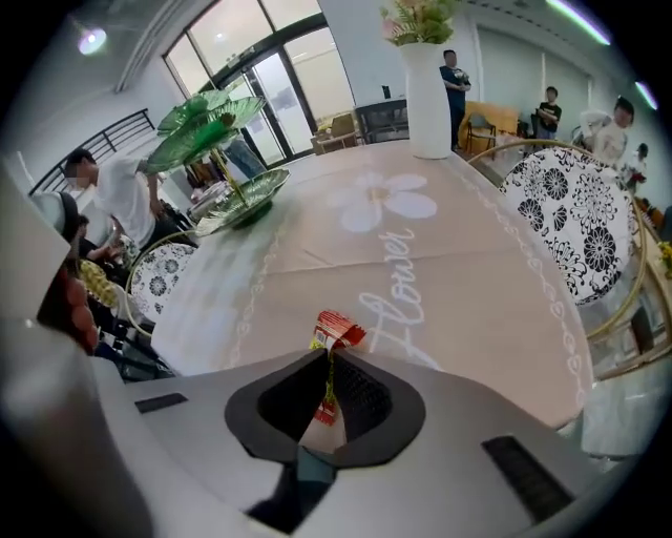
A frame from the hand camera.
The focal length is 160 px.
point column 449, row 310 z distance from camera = 11.1 centimeters
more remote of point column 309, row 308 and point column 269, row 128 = Point column 269, row 128
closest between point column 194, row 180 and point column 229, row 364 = Point column 229, row 364
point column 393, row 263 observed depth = 15.3 centimeters
